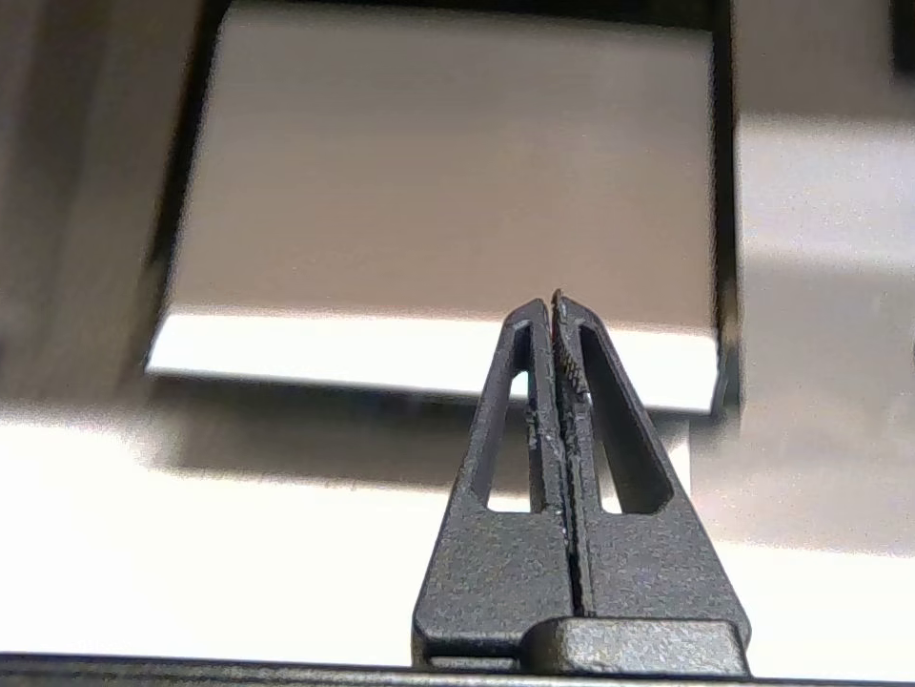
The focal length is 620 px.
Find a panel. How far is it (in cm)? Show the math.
Position in the image: (450, 172)
Edge pixels: (191, 195), (713, 208)
Size in pixels = √((713 - 191)² + (208 - 195)²) = 522 px
Real size ≈ 20.2 cm
Depth = focal length × real size / size in pixels = 620 × 20.2 / 522 = 24.0 cm
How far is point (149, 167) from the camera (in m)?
0.311
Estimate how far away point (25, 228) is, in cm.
27.9
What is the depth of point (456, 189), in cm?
23.8
